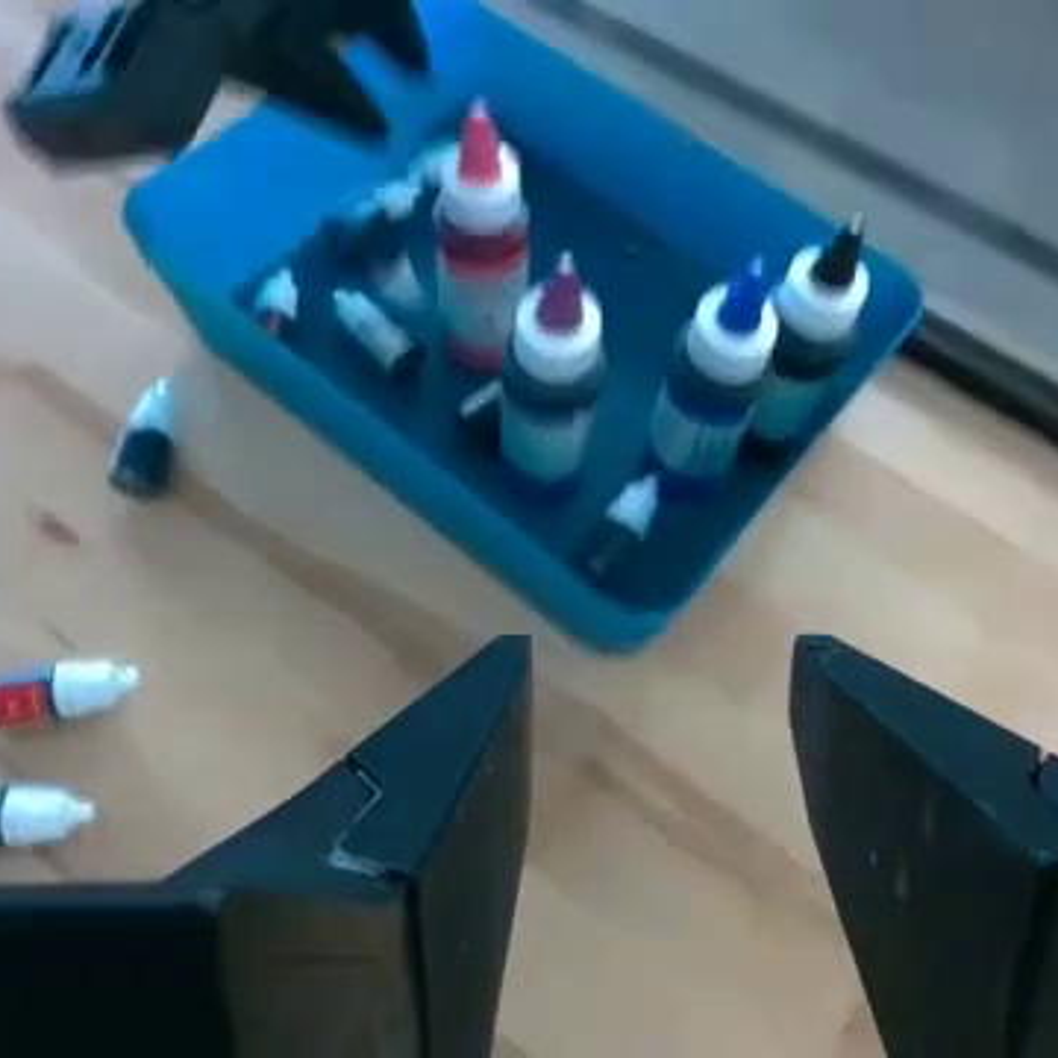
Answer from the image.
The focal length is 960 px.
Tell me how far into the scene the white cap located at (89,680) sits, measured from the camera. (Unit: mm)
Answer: 318 mm.
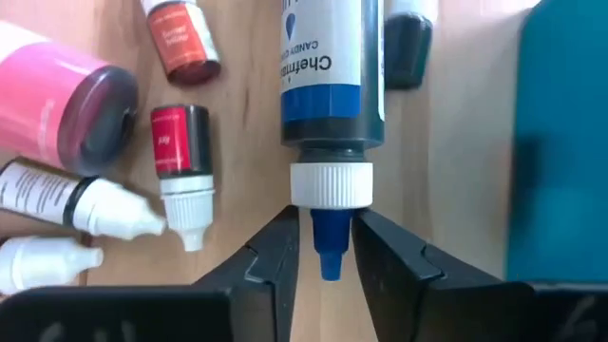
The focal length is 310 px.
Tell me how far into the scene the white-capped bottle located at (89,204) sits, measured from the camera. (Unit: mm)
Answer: 94 mm.
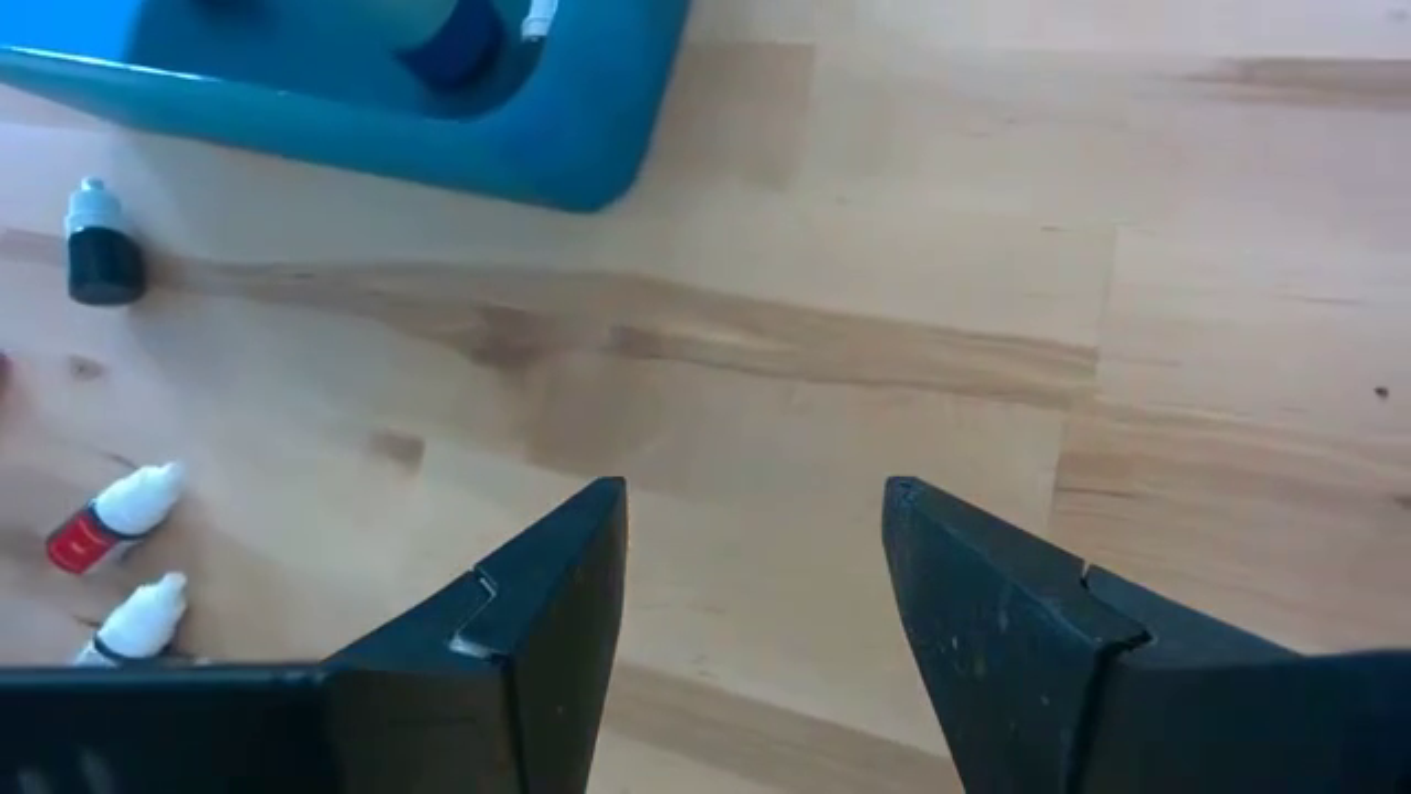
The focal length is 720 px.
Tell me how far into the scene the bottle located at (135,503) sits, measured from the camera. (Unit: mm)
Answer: 228 mm.
